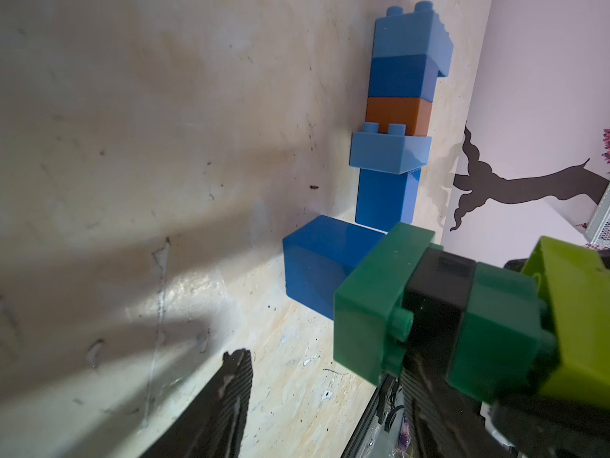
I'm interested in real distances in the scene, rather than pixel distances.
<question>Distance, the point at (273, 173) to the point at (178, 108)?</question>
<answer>around 0.041 metres</answer>
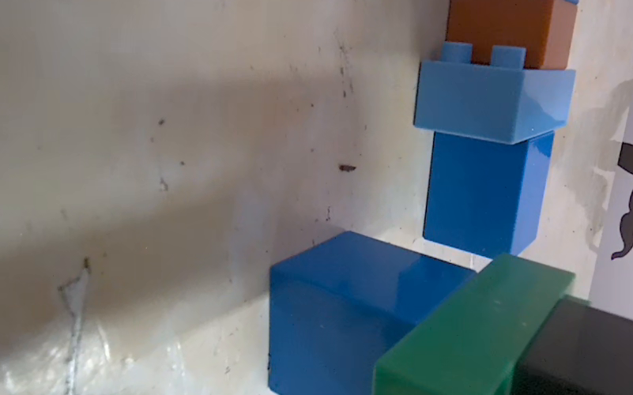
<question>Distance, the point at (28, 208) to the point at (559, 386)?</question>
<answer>around 0.085 metres</answer>
